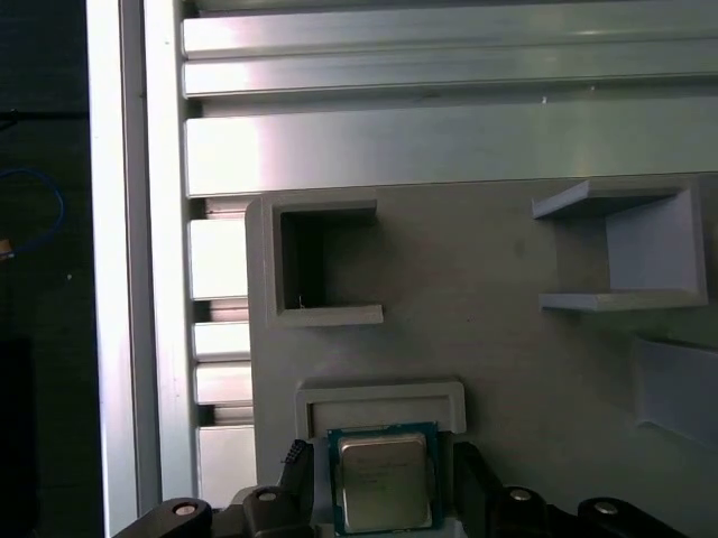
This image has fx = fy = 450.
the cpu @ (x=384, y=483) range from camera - 14.8 cm.
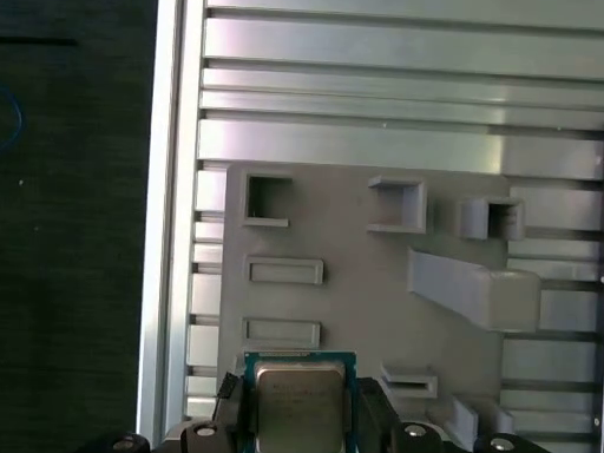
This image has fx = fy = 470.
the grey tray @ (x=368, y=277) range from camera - 36.1 cm.
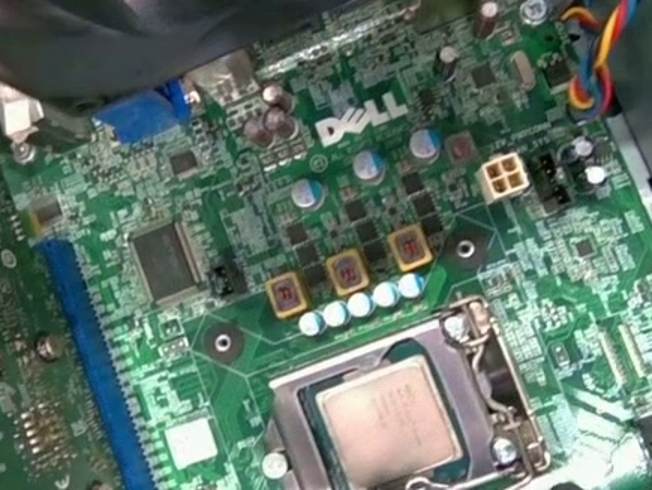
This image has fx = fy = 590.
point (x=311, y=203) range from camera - 16.8 cm.
